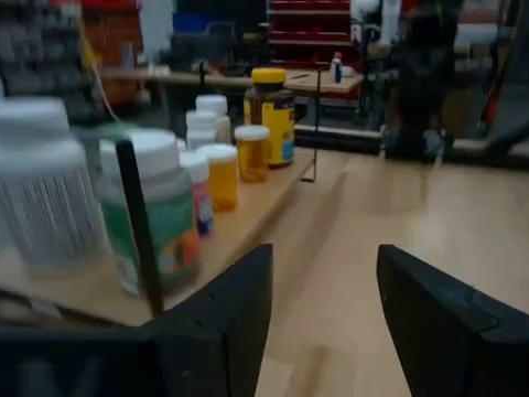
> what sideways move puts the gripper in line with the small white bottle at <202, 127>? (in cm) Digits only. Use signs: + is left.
13.6
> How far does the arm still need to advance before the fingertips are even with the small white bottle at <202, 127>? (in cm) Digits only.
36.8
